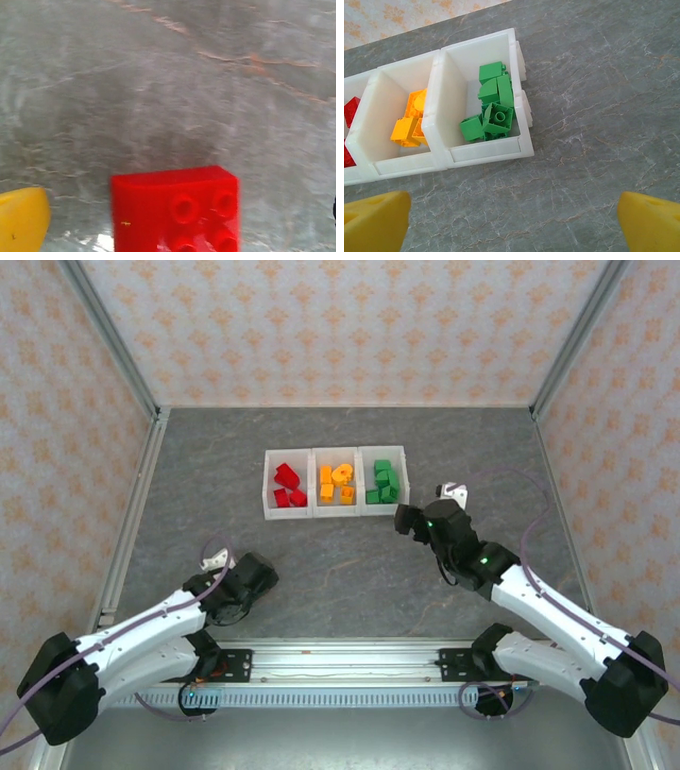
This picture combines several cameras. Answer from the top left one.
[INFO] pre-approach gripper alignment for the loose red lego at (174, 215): left: 1 cm and down: 1 cm
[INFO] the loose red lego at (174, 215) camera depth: 10 cm
